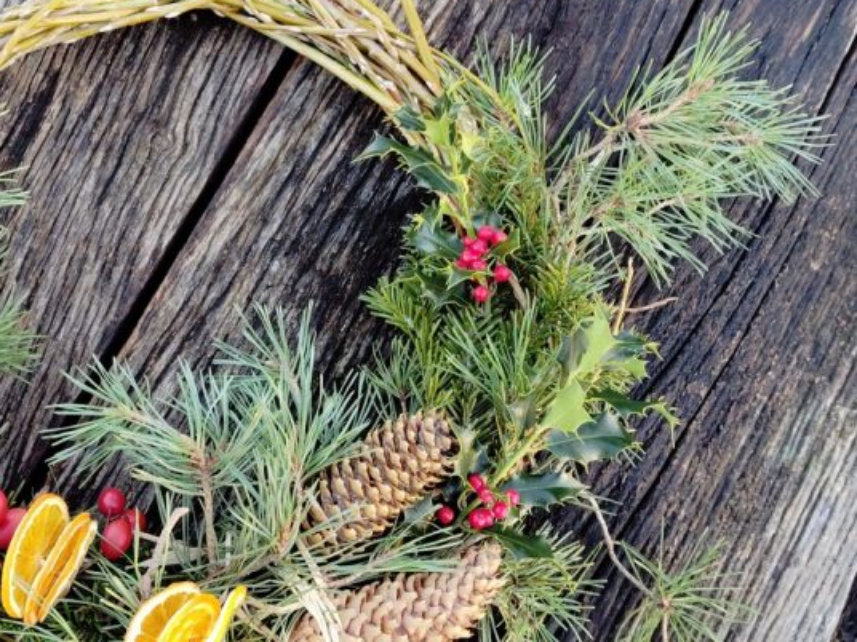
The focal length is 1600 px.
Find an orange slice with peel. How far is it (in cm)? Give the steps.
Location: (31, 550)
Endpoints: (5, 610), (55, 494)
Size in the image = √((55 − 5)² + (610 − 494)²) = 126 px
Actual size ≈ 6.3 cm
Distance from the camera = focal length × actual size ÷ size in the image = 1600 × 6.3 ÷ 126 = 80.0 cm
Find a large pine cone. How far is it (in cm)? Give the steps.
Location: (416, 604)
Endpoints: (290, 639), (504, 580)
Size in the image = √((504 − 290)² + (639 − 580)²) = 222 px
Actual size ≈ 11.2 cm
Distance from the camera = focal length × actual size ÷ size in the image = 1600 × 11.2 ÷ 222 = 80.7 cm
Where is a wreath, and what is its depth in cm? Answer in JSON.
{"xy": [240, 424], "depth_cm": 84.1}
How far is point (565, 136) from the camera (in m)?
0.942
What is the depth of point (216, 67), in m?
0.961
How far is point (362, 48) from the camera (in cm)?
91.0
